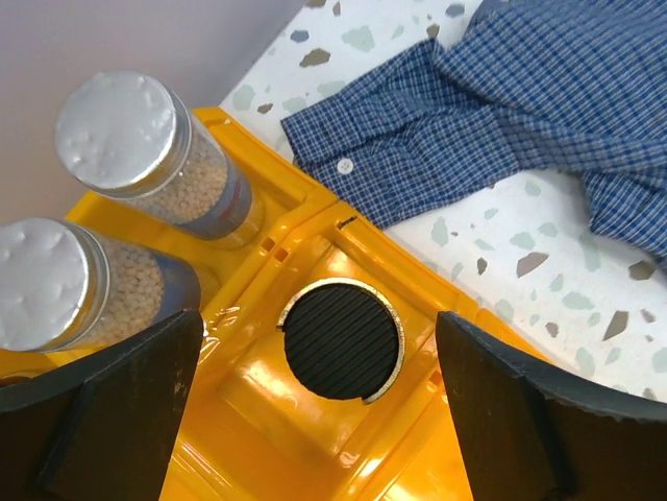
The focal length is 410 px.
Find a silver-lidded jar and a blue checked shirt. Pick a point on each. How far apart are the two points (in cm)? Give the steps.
Silver-lidded jar: at (130, 141), depth: about 17.4 cm
Blue checked shirt: at (547, 84), depth: about 27.0 cm
Offset in the image plane: about 23.9 cm
Depth offset = 27.0 - 17.4 = 9.6 cm
Distance = sqrt(offset in the image plane^2 + depth offset^2) = sqrt(23.9^2 + 9.6^2) = 25.8 cm
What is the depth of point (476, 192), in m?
0.313
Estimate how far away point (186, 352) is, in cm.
13.2
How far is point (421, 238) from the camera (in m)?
0.312
